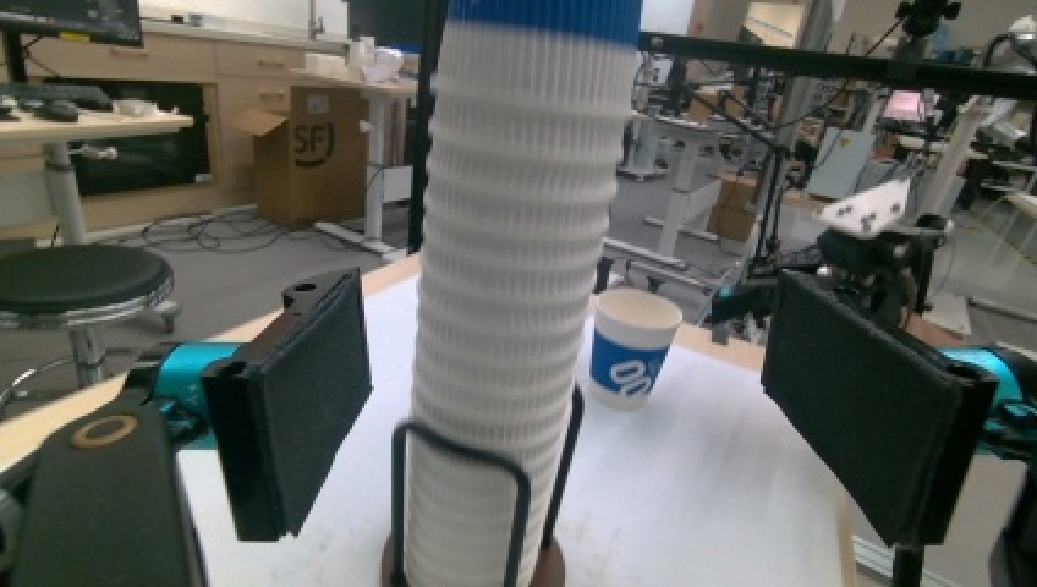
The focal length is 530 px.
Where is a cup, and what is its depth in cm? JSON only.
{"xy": [639, 316], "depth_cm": 48.8}
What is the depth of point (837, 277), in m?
0.406
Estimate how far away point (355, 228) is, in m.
2.685
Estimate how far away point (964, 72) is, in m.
0.885
